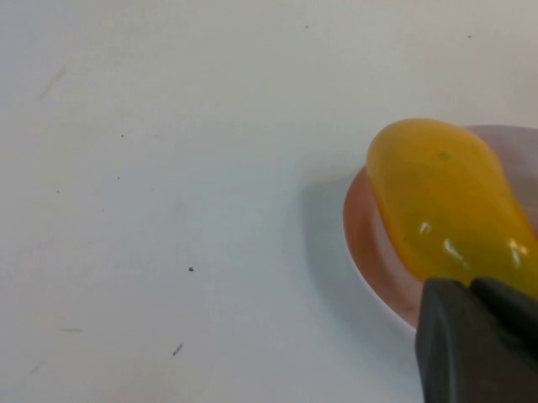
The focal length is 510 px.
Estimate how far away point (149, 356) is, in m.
0.243
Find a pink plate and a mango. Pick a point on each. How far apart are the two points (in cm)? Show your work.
Pink plate: at (370, 253), depth ≈ 27.9 cm
Mango: at (446, 201), depth ≈ 22.2 cm
Gap in the image plane ≈ 3.4 cm
Depth gap = 27.9 - 22.2 = 5.7 cm
Total distance = √(gap in the image plane² + depth gap²) = √(3.4² + 5.7²) = 6.6 cm
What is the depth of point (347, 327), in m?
0.249
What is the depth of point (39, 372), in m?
0.240
